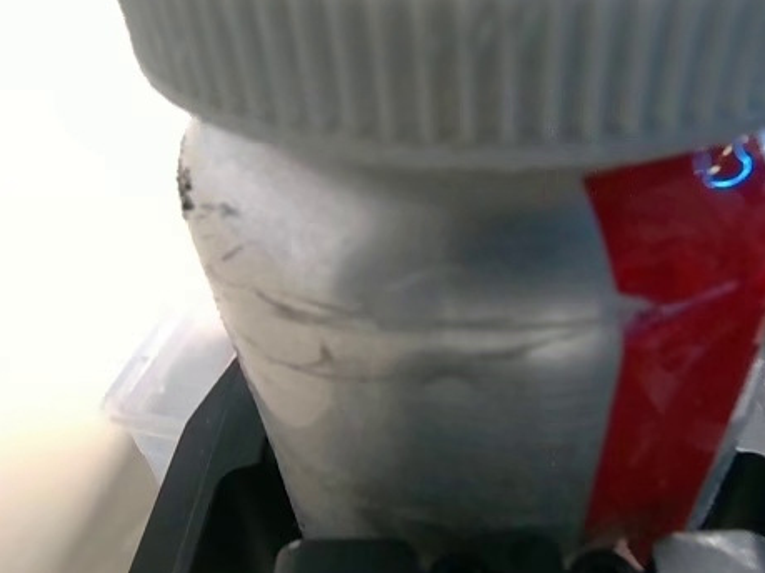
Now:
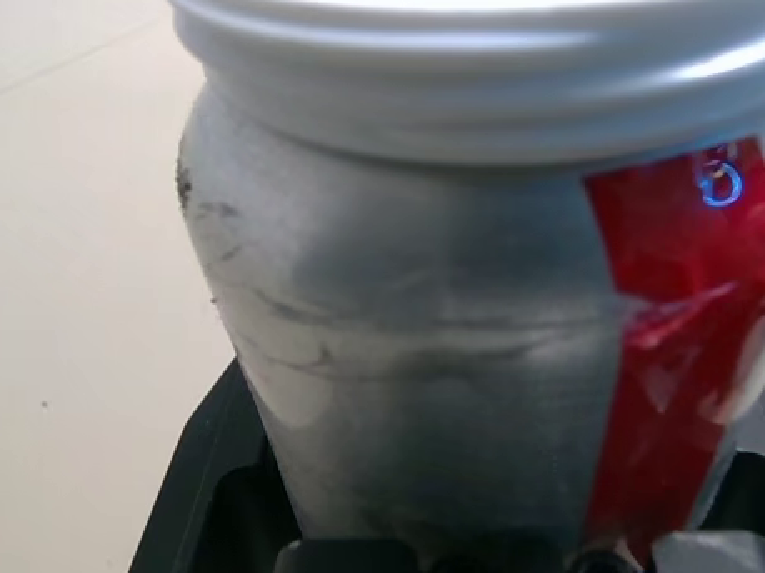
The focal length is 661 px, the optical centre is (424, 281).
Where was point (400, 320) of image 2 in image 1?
moved
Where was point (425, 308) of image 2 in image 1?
moved
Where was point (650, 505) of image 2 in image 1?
on the gripper
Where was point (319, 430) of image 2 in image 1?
on the gripper
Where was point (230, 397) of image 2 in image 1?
on the gripper
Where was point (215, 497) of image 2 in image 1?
on the gripper
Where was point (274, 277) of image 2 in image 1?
moved
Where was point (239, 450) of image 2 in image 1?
on the gripper
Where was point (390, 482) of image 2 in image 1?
on the gripper
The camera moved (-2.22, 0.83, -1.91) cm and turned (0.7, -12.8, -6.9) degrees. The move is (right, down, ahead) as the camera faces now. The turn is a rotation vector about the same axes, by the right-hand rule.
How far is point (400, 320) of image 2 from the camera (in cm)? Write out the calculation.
In image 1: it moved, so can't triangulate
Depth ≈ 5.8 cm
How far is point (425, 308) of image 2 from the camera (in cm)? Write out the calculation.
In image 1: it moved, so can't triangulate
Depth ≈ 5.7 cm
